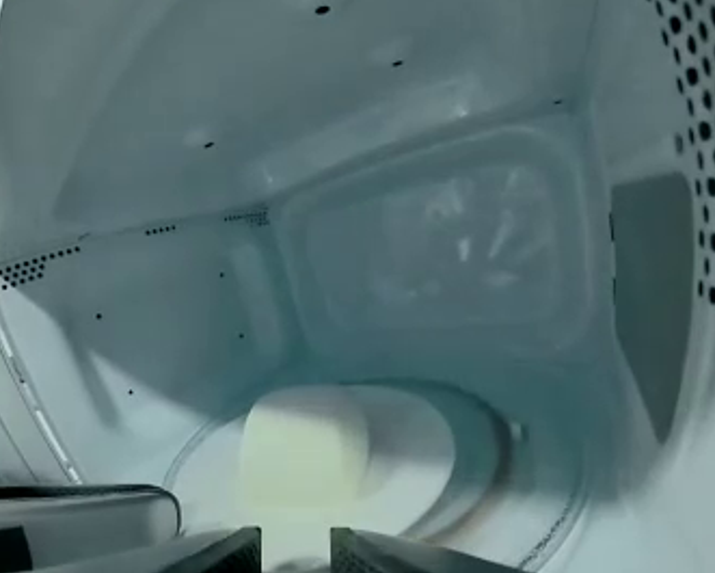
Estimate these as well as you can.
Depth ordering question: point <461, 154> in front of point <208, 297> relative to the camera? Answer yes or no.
yes
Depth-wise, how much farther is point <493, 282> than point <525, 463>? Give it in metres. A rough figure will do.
0.12 m
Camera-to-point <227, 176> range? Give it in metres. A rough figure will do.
0.22 m
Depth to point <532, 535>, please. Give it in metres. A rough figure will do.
0.10 m
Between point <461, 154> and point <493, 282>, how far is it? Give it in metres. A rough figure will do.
0.10 m
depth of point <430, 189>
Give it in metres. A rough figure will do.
0.26 m
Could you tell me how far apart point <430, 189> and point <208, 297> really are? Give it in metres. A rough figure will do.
0.21 m
